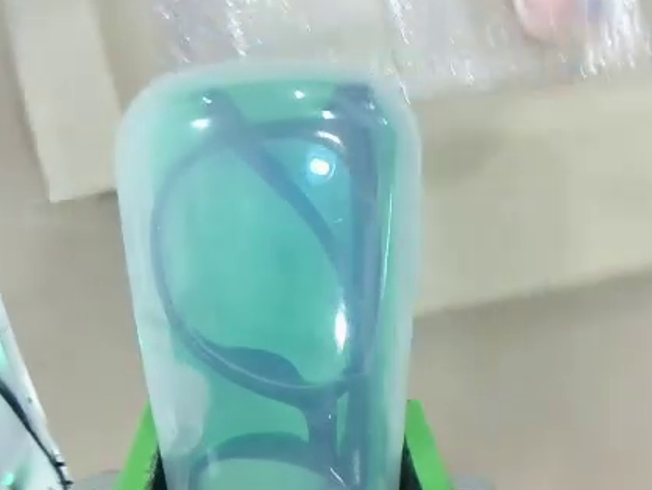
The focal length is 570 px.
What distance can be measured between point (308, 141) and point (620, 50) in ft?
0.948

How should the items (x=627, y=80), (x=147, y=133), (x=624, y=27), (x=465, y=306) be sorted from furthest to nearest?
(x=465, y=306), (x=624, y=27), (x=627, y=80), (x=147, y=133)

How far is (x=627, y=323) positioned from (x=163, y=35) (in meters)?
0.365

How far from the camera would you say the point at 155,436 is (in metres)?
0.120

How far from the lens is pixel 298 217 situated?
0.101 meters

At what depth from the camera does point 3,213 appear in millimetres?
380

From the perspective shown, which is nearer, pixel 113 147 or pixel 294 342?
pixel 294 342

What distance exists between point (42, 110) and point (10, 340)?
0.390m

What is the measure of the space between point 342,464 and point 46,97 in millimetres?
283

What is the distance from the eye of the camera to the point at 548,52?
0.305 metres

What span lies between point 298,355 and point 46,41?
0.873 ft

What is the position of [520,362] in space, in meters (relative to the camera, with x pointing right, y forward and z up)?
(0.138, 0.378, -0.082)

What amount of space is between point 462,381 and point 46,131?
323 mm

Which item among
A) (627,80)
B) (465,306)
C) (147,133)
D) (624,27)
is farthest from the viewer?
(465,306)

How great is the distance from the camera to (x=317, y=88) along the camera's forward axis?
0.322ft

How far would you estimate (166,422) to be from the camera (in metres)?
0.112

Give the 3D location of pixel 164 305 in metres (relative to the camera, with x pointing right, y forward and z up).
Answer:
(-0.031, 0.106, -0.011)

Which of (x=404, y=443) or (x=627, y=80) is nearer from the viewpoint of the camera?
(x=404, y=443)

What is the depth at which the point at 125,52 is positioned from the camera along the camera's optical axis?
0.262 m

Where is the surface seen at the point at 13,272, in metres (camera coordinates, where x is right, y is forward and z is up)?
(-0.243, 0.392, -0.018)

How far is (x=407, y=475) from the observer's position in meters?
0.114

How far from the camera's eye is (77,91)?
10.48 inches
